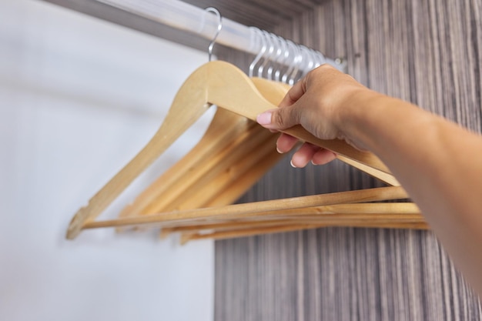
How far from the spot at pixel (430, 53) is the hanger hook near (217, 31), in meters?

0.282 meters

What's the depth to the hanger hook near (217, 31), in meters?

0.837 meters

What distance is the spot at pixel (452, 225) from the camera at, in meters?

0.484 meters

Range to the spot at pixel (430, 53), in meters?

0.936 meters

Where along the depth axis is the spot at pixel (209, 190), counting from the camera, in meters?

0.946 meters

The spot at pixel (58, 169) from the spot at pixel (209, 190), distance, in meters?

0.243 meters

